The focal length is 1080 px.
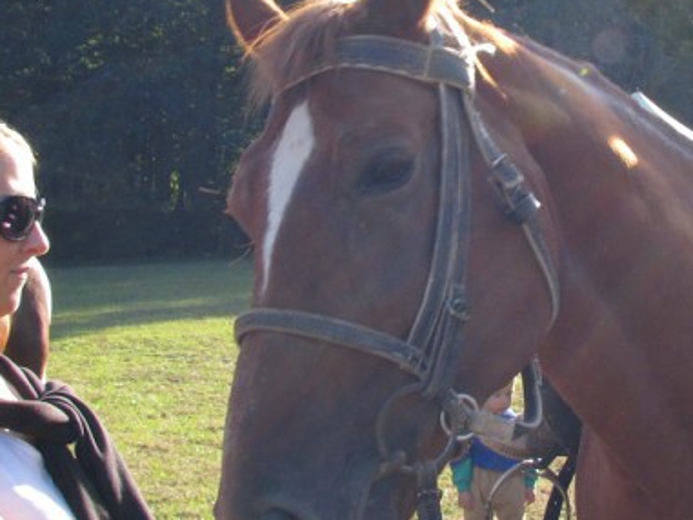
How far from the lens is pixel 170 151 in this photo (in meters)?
31.8

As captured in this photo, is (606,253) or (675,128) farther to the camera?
(675,128)

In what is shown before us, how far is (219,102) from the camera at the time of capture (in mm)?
29943

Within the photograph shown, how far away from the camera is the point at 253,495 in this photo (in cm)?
168

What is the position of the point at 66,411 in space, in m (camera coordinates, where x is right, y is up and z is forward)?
(-0.56, -0.30, 2.26)

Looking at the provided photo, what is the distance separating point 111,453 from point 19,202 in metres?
0.59

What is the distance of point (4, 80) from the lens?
3168 cm

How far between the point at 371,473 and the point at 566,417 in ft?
4.47

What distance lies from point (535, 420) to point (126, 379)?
10170 mm

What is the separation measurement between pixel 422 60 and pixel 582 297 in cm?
58

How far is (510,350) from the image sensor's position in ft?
6.33

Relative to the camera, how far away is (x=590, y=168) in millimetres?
2119

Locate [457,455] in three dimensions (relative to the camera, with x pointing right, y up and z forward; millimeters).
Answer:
(197, -345, 1925)

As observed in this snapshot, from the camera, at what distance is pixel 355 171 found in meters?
1.83

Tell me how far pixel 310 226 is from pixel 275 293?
0.41 feet

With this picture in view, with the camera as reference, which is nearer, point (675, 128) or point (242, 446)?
point (242, 446)

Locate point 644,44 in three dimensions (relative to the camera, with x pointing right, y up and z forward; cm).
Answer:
(738, 534, 2607)

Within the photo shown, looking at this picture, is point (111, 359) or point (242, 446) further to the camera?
point (111, 359)

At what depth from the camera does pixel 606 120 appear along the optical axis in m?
2.22

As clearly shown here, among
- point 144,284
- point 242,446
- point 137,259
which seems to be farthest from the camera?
point 137,259

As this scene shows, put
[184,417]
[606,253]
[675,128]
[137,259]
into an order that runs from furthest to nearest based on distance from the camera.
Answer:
1. [137,259]
2. [184,417]
3. [675,128]
4. [606,253]

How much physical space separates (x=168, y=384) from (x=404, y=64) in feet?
32.9

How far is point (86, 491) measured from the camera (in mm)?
2236
